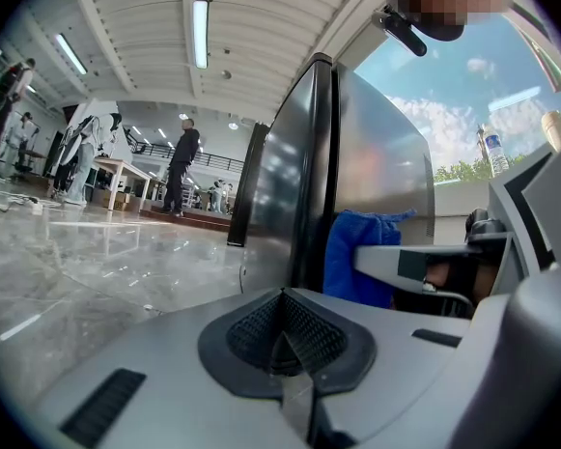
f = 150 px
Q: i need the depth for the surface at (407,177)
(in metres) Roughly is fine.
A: 0.21
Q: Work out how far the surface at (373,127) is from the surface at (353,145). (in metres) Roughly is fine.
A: 0.07
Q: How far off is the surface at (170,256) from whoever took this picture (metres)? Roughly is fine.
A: 0.53
